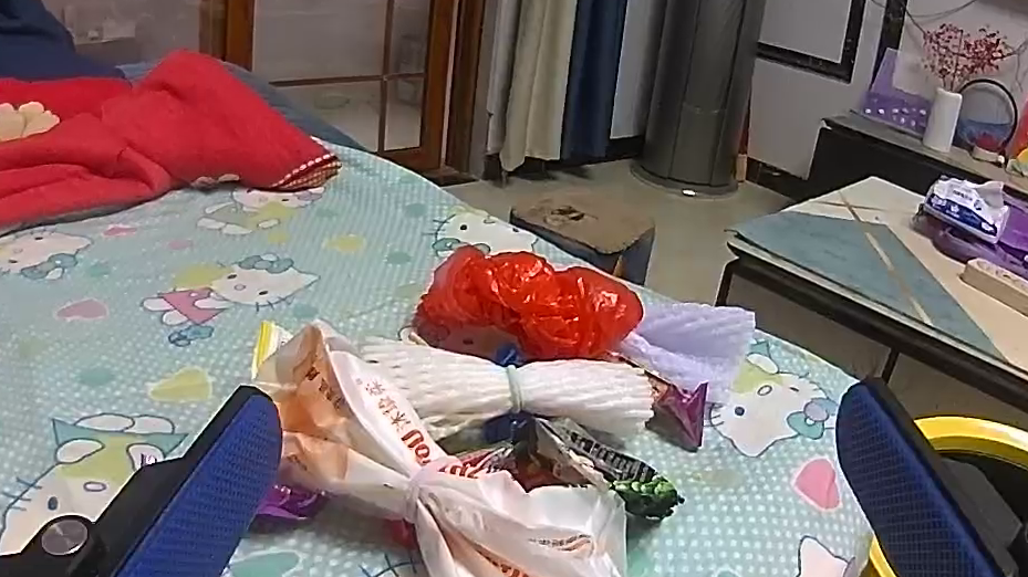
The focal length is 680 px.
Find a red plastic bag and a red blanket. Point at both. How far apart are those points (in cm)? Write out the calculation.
Red plastic bag: at (566, 313), depth ≈ 36.4 cm
Red blanket: at (0, 154), depth ≈ 45.6 cm
Gap across the image ≈ 50.4 cm
Depth gap = 45.6 - 36.4 = 9.2 cm
Straight-line distance = √(gap across the image² + depth gap²) = √(50.4² + 9.2²) = 51.2 cm
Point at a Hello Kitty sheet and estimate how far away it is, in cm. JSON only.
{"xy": [99, 358], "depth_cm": 33.2}
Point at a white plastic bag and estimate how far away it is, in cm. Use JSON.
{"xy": [529, 568], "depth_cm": 20.8}
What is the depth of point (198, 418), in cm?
30.8
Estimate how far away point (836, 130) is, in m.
2.037
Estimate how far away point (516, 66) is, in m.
2.261
